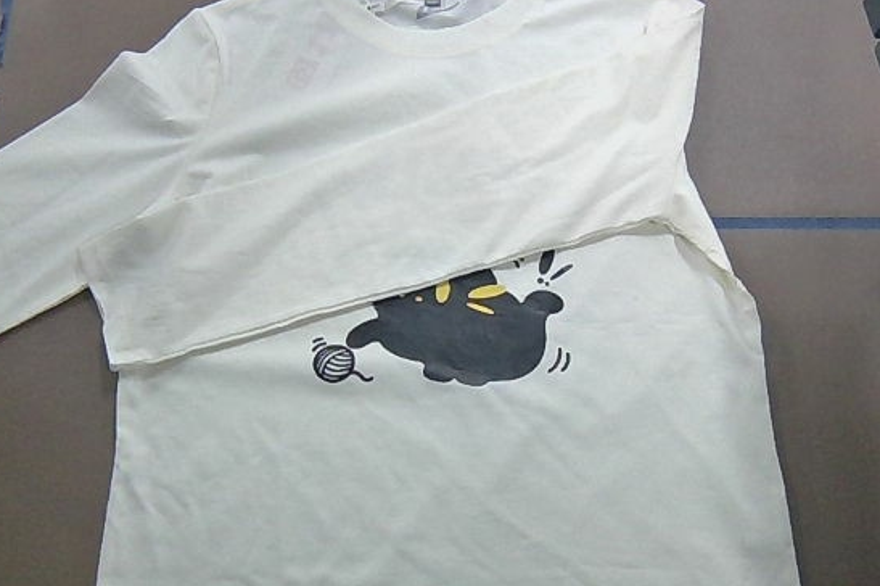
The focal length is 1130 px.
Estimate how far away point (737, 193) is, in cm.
90.7
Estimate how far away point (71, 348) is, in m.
0.86
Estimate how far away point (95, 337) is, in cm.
85.8
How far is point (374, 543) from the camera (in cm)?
80.3
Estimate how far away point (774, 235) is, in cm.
89.7
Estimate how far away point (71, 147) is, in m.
0.91
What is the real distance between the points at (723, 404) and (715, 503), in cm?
7.6
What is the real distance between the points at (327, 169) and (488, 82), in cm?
15.3
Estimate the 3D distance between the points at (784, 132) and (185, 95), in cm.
49.6
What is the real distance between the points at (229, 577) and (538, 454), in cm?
23.7
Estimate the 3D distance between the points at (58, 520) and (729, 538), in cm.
48.4
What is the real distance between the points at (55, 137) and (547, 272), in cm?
41.8
